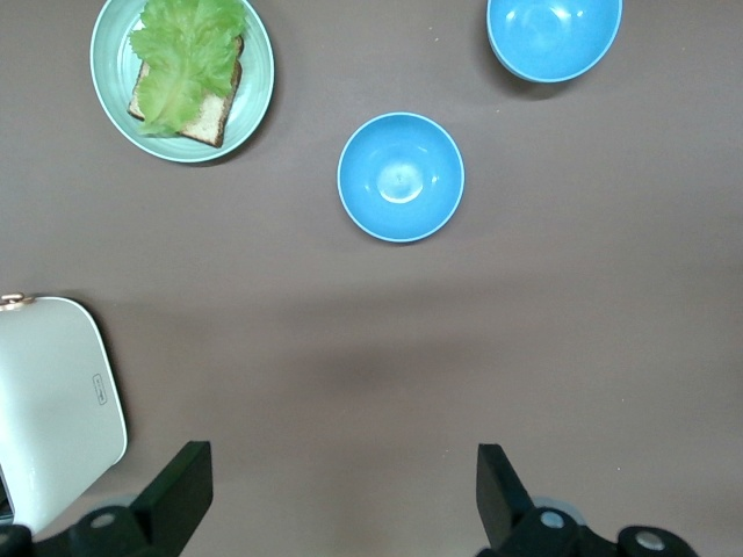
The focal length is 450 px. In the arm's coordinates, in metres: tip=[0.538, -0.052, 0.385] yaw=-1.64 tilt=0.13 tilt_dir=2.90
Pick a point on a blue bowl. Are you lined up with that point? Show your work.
Blue bowl: pixel (401, 167)
Spot straight below the gripper: (373, 267)
Error right in the image: about 0.034 m
Error up in the image: about 0.115 m
Image right, in the arm's axes = (cos(yaw), sin(yaw)) = (cos(-1.64), sin(-1.64)) = (-0.069, -0.998)
Image up, in the arm's axes = (-sin(yaw), cos(yaw)) = (0.998, -0.069)
Move = error right * image right + error up * image up = 0.034 * (-0.069, -0.998) + 0.115 * (0.998, -0.069) = (0.112, -0.042) m
Target = tip + move = (0.538, -0.052) + (0.112, -0.042) = (0.650, -0.094) m
Distance to move = sqrt(0.112^2 + (-0.042)^2) = 0.120 m
Lined up (within 0.02 m)? 0.120 >= 0.02, so no
